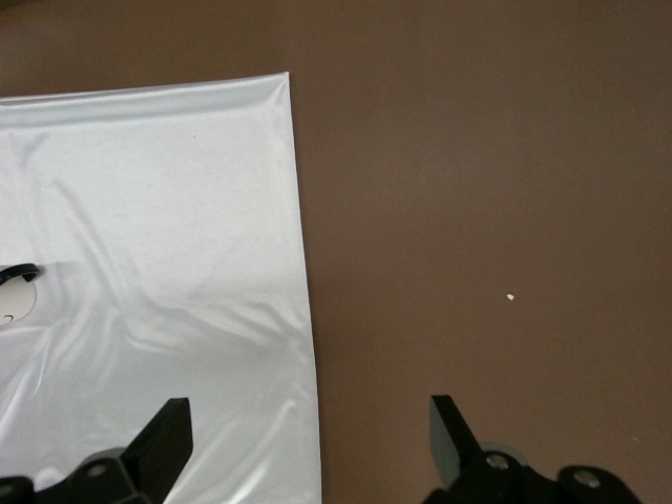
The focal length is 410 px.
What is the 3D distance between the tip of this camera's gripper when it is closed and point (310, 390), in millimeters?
488

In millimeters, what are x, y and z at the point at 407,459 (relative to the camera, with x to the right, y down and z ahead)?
(108, 321, 630)

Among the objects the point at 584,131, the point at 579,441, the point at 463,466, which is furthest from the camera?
the point at 579,441

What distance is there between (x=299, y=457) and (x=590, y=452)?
0.447 metres

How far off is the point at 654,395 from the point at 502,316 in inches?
10.15

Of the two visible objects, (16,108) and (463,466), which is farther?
(16,108)

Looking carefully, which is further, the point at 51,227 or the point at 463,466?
the point at 51,227

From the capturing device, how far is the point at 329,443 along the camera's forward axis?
63.3 centimetres

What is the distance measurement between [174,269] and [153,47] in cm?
32.8

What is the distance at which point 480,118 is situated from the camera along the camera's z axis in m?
0.578

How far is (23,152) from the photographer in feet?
2.010

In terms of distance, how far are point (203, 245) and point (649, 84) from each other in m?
0.680

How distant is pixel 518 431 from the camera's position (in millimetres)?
617

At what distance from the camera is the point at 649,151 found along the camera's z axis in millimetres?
571

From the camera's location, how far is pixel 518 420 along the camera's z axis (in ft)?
2.020

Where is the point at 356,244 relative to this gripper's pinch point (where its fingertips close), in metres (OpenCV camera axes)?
(0.037, -0.074, 0.440)

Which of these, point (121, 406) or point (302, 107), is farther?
point (121, 406)

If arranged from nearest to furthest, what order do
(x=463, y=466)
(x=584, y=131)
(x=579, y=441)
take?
(x=463, y=466) → (x=584, y=131) → (x=579, y=441)

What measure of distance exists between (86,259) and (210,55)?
1.193 feet

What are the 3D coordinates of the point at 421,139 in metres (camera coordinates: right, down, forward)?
(0.119, -0.165, 0.585)

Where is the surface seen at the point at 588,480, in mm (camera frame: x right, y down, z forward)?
(58, 53, 94)

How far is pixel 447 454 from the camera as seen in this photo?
0.124 m

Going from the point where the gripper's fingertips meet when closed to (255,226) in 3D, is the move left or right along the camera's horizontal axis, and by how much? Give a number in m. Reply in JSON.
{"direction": "left", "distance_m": 0.113}

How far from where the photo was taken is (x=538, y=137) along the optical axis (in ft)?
1.893

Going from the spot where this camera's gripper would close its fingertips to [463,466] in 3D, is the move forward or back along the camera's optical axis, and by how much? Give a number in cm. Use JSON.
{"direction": "back", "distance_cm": 5.2}

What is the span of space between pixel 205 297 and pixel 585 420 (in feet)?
1.995

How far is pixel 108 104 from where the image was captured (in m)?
0.600
